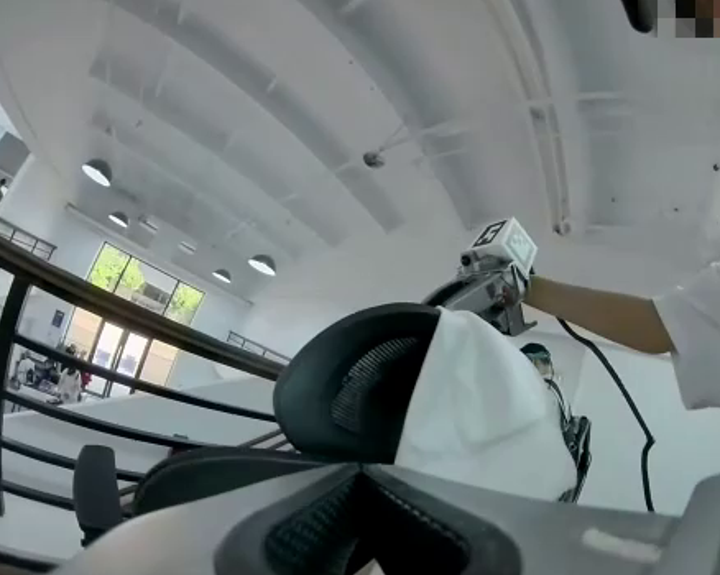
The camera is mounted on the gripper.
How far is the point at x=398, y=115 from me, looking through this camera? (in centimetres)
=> roughly 225 cm
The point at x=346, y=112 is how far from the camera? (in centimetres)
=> roughly 253 cm
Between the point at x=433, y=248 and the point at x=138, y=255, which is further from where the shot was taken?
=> the point at x=138, y=255
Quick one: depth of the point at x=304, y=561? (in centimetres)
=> roughly 5 cm
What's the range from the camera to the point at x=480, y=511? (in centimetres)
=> roughly 5 cm
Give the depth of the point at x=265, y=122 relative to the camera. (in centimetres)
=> roughly 290 cm
